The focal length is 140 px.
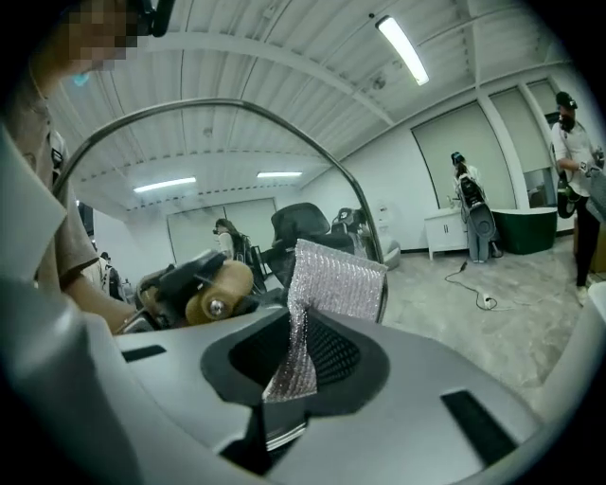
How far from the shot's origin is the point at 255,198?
14.846ft

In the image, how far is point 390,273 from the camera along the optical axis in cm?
214.3

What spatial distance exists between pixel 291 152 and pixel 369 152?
1900 millimetres

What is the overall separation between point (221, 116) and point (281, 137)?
123.4 centimetres

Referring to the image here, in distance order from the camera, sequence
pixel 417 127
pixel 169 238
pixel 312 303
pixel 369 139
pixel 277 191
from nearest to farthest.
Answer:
pixel 312 303 → pixel 417 127 → pixel 369 139 → pixel 169 238 → pixel 277 191

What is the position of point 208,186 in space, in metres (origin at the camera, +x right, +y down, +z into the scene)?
(-2.508, -1.410, 3.374)

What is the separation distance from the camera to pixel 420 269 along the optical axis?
6.041ft

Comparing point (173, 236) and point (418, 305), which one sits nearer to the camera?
point (418, 305)

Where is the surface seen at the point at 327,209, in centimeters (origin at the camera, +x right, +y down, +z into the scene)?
(81.1, -88.8, 440.4)

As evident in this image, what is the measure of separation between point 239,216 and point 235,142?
254.2 cm

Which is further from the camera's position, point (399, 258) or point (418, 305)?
point (399, 258)

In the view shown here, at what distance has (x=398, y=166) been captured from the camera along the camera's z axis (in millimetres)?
2558

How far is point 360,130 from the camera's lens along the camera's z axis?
8.682 feet

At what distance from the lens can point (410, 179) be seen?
2430 mm

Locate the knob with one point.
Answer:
[219, 293]

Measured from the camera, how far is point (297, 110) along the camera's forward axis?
1.820m

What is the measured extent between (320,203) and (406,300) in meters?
3.783

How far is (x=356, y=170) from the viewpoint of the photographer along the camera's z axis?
3367 mm
